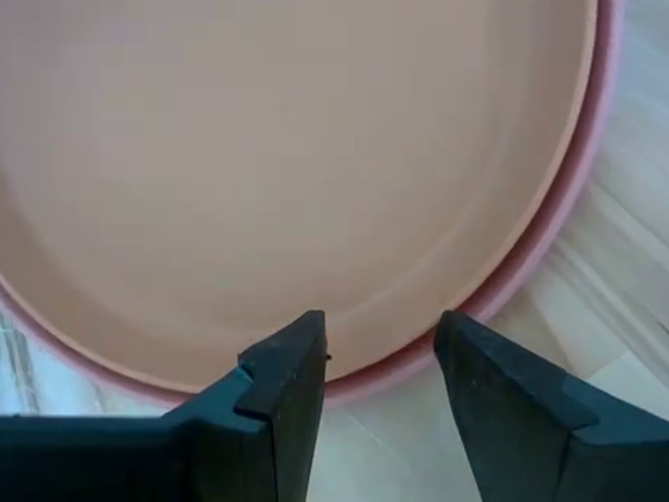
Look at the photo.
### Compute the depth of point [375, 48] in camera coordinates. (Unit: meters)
Approximately 0.138 m

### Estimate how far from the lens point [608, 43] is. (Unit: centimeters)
Approximately 11.8 cm

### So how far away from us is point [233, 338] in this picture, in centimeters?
Approximately 14.2 cm

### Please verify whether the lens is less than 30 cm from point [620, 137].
Yes

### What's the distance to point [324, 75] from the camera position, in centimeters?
Approximately 14.4 cm

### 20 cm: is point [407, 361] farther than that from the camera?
No

